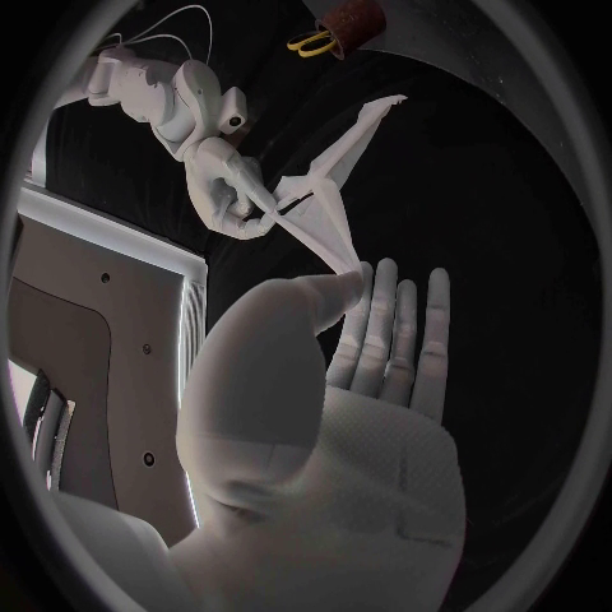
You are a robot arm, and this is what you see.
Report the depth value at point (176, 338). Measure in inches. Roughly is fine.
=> 44
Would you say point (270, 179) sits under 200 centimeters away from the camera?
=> Yes.
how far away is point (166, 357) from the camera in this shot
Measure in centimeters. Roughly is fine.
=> 101
